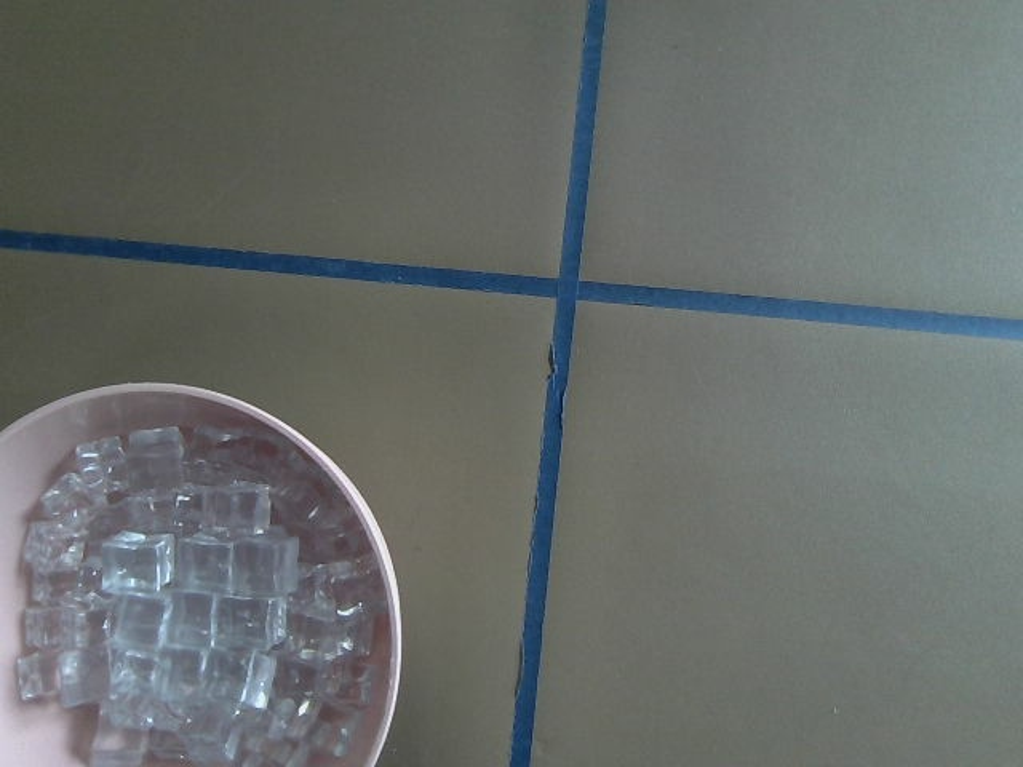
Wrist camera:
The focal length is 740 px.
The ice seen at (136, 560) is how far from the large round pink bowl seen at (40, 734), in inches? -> 3.7
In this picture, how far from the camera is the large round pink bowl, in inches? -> 13.0
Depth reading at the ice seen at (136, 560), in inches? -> 12.7
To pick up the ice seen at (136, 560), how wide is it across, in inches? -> 1.2
